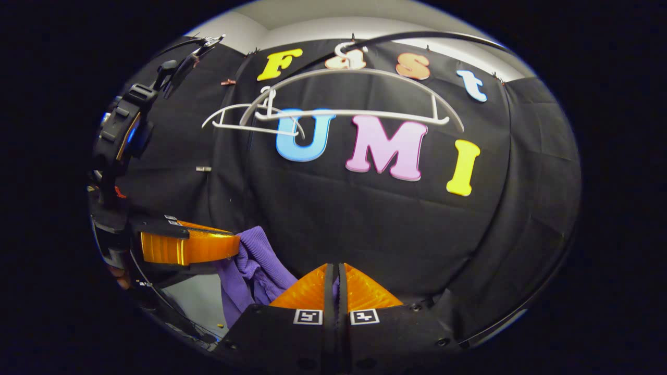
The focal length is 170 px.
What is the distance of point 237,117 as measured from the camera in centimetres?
80.4

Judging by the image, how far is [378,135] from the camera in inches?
27.38

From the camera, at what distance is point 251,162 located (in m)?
0.830

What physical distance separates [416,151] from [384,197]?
11.08 inches

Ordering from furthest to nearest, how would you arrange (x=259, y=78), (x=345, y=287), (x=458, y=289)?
(x=259, y=78), (x=458, y=289), (x=345, y=287)

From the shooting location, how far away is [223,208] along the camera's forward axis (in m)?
0.919

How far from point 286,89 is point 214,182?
77.8cm

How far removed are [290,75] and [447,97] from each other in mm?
885

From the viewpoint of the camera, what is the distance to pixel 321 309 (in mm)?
71

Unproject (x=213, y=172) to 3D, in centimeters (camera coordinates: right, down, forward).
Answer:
(-78.1, -14.3, 86.4)

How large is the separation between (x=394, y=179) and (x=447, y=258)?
59.5cm

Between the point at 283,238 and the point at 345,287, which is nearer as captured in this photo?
the point at 345,287

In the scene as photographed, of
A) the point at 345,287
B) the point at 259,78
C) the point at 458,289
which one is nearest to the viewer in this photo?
the point at 345,287

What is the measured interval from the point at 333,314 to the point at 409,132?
791 mm

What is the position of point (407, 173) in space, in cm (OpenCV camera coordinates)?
(32.4, -9.1, 69.3)

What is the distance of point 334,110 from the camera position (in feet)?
2.382

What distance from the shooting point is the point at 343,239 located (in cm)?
79.8

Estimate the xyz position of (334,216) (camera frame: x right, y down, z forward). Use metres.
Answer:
(-0.002, 0.137, 0.790)

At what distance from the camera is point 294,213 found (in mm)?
832

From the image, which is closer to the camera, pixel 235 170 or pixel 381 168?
pixel 381 168

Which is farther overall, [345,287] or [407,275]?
[407,275]

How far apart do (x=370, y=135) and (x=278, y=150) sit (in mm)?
463

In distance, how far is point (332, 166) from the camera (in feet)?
2.489
